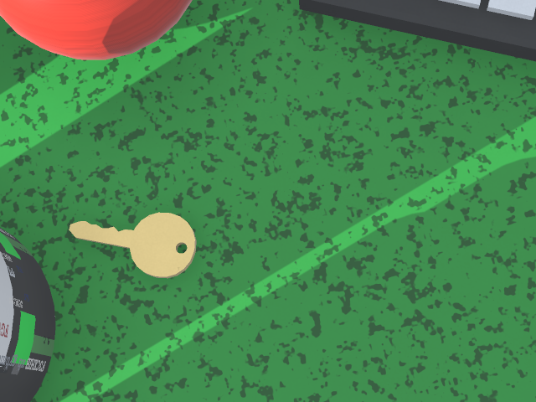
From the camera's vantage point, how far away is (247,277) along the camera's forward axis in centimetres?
32.0

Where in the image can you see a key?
(148, 242)

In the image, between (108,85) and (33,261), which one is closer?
(33,261)

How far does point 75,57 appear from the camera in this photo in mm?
313

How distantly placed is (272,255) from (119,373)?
6.7 centimetres

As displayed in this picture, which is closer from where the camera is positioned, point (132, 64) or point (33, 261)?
point (33, 261)

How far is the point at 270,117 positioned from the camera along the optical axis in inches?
13.11

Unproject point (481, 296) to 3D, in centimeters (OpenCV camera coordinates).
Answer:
(7.4, 3.3, 31.3)

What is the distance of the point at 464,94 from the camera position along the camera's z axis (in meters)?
0.330

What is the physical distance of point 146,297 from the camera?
1.051 ft

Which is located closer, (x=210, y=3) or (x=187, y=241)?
(x=187, y=241)

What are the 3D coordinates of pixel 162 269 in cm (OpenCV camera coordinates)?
(-3.7, 2.4, 31.9)

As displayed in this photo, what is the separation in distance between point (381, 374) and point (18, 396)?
0.120 metres

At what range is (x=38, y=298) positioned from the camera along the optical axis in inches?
11.78

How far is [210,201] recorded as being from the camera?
0.327 metres

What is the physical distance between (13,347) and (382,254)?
12.8cm

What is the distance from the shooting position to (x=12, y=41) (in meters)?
0.346

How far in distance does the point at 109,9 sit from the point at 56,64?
0.208ft
